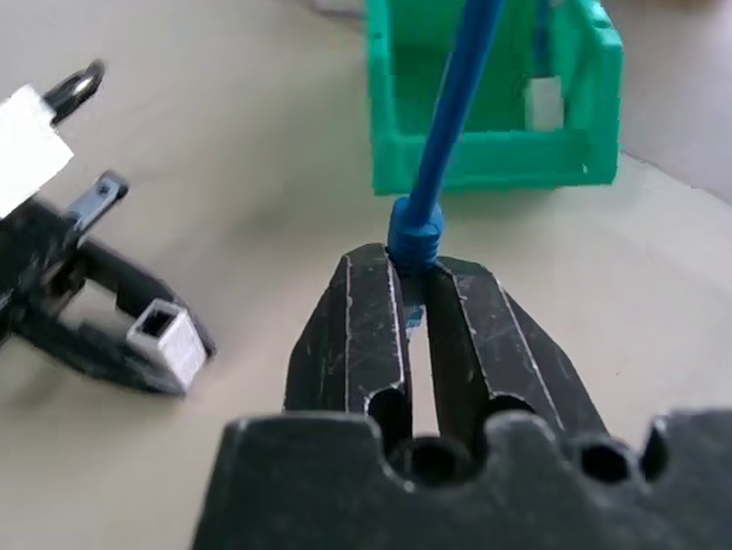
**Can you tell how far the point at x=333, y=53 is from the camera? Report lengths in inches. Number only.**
15.9

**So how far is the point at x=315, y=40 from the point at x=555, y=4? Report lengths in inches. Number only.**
7.1

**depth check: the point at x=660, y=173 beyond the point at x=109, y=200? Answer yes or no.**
yes

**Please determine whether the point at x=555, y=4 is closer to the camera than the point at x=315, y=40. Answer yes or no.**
yes

